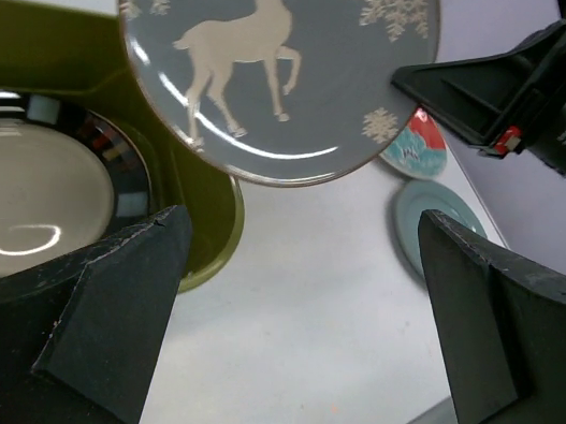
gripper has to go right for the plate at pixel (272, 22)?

No.

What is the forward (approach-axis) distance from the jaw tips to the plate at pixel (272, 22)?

17.1 cm.

